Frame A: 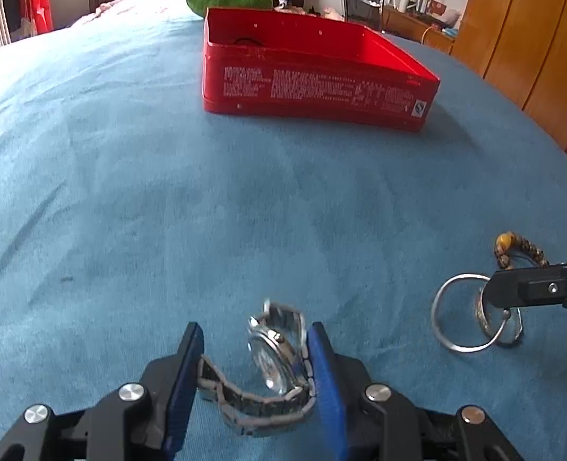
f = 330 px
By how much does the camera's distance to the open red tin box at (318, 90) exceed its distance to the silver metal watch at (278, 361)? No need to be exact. Roughly 0.17 meters.
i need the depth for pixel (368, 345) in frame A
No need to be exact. Pixel (368, 345) in frame A sits about 0.16 meters away.
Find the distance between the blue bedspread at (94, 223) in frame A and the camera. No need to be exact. Roughly 0.18 meters from the viewpoint.
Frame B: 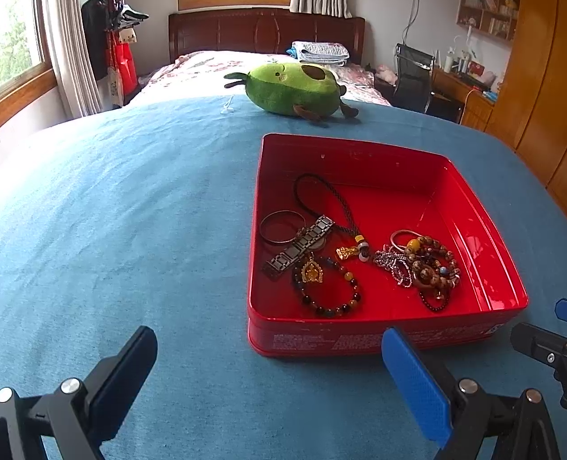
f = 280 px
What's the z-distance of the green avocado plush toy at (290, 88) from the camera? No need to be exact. It's 0.45 meters away.
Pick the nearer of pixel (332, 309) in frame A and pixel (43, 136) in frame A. Pixel (332, 309) in frame A, by the look of it.
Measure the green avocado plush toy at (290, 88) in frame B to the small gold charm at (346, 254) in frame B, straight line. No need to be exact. The distance is about 0.33 meters.
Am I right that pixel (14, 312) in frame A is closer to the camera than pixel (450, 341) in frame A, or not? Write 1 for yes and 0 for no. 1
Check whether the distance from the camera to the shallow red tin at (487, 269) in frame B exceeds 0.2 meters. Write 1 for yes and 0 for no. 1
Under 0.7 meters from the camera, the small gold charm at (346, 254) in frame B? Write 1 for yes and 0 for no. 1
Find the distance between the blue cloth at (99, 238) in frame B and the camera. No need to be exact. The blue cloth at (99, 238) in frame B sits about 0.27 meters away.
